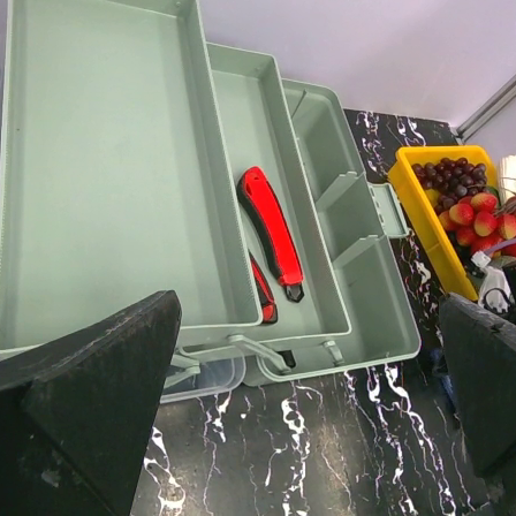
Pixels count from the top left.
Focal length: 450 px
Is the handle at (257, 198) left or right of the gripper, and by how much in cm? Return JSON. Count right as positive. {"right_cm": -5.9}
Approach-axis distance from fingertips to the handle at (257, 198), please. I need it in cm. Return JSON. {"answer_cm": 27.5}
